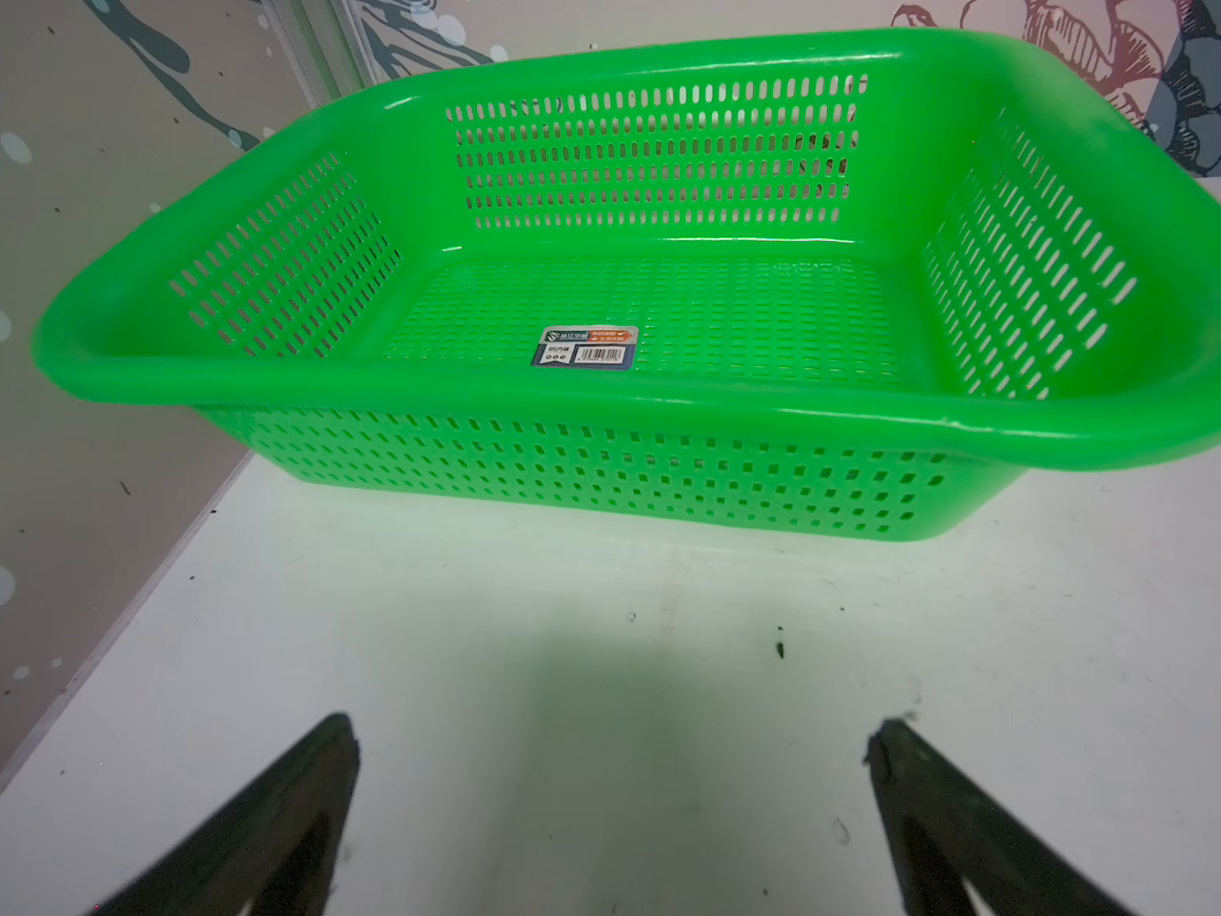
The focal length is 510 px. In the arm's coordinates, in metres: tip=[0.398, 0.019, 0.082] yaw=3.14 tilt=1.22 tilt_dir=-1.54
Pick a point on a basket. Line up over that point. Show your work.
Basket: at (913, 288)
Spot straight below the gripper: (646, 817)
Gap right in the picture ≈ 0.155 m
Gap up in the picture ≈ 0.219 m
Picture right, in the arm's axes = (cos(yaw), sin(yaw)) = (cos(3.14), sin(3.14)) = (-1.000, 0.002)
Picture up, in the arm's axes = (-sin(yaw), cos(yaw)) = (-0.002, -1.000)
Move = gap right · picture right + gap up · picture up = 0.155 · (-1.000, 0.002) + 0.219 · (-0.002, -1.000) = (-0.155, -0.219) m
New position = tip + move = (0.398, 0.019) + (-0.155, -0.219) = (0.243, -0.200) m
Distance to move = √((-0.155)² + (-0.219)²) = 0.268 m
Lined up before the move (within 0.02 m)? 0.268 ≥ 0.02, so no
